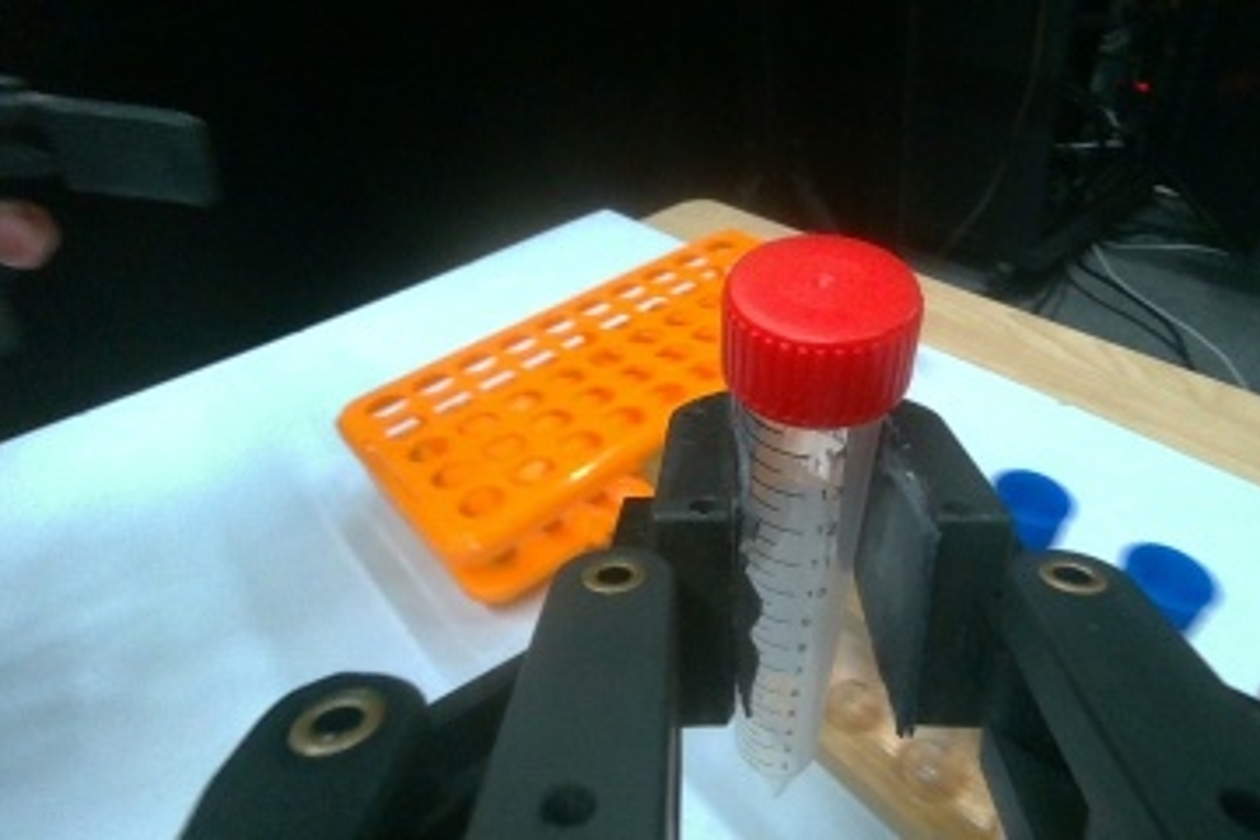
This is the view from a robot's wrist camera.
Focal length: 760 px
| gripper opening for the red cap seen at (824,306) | 1.6 centimeters |
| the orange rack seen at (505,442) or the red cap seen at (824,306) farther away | The orange rack |
